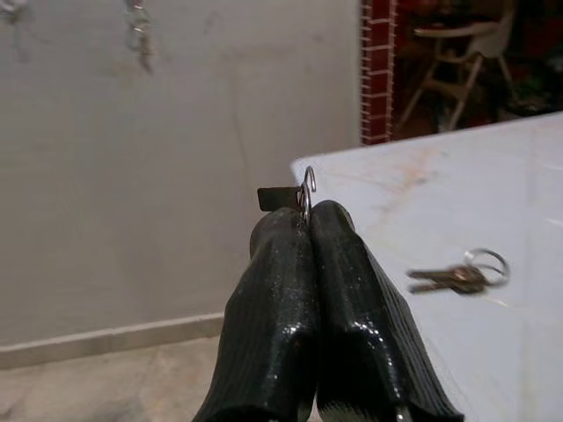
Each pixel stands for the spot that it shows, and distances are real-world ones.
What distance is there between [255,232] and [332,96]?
80.9cm

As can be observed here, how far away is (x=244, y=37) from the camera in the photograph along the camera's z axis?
790 millimetres

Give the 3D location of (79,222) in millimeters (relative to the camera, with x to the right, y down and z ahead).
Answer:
(-518, 48, 908)

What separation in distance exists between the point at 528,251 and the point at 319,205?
0.777 ft

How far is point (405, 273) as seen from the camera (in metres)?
0.255

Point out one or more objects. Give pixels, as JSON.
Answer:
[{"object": "key", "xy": [305, 190]}]

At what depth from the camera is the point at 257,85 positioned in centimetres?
82.3

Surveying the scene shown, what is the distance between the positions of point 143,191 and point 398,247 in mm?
751

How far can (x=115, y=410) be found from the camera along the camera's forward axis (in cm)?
94.0

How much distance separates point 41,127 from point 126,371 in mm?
716

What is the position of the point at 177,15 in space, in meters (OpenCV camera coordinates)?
(-0.221, -0.400, 0.751)

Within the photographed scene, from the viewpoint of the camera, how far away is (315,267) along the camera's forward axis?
7.1 centimetres

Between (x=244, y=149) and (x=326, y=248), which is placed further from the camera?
(x=244, y=149)

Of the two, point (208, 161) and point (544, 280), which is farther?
point (208, 161)

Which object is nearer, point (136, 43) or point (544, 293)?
point (544, 293)

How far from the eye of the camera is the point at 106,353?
1099 millimetres

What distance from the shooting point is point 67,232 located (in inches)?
36.08

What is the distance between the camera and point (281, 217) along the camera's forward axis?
0.086 m
